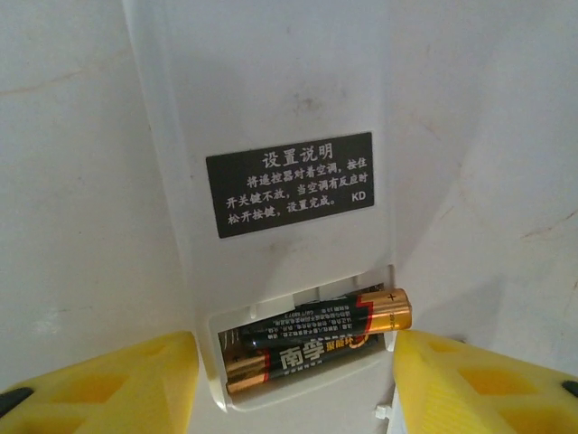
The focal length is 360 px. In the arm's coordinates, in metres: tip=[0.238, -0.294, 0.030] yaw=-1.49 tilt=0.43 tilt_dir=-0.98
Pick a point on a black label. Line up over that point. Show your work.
Black label: at (267, 187)
Spot straight below the gripper: (295, 348)
Offset right in the image: about -0.008 m
Offset up in the image: about 0.045 m
Image right, in the arm's axes = (cos(yaw), sin(yaw)) = (cos(-1.49), sin(-1.49)) = (0.081, -0.997)
Image up, in the arm's axes = (-sin(yaw), cos(yaw)) = (0.997, 0.081)
Move = offset right * image right + offset up * image up = -0.008 * (0.081, -0.997) + 0.045 * (0.997, 0.081) = (0.044, 0.012) m
Target = tip + move = (0.238, -0.294) + (0.044, 0.012) = (0.282, -0.282) m
Length of the move = sqrt(0.044^2 + 0.012^2) = 0.046 m
Lined up already (within 0.02 m)? 0.046 >= 0.02, so no
